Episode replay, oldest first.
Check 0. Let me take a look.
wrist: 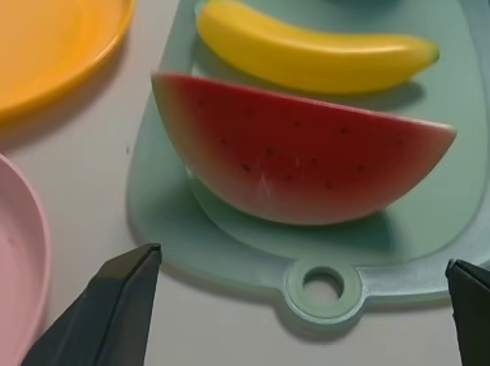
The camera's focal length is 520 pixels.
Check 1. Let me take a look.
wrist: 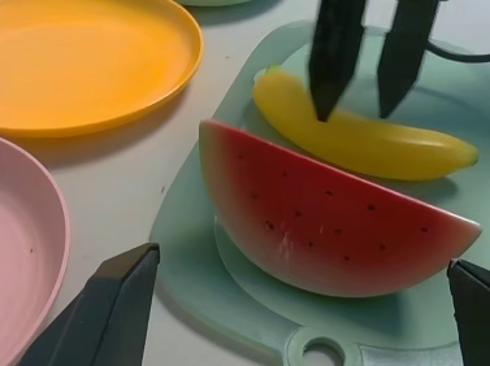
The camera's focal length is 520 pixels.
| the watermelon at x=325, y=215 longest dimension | 4.0 inches. |
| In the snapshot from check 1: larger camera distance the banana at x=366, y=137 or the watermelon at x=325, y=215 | The banana. |
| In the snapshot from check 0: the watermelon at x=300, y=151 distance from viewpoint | 8.1 inches. |
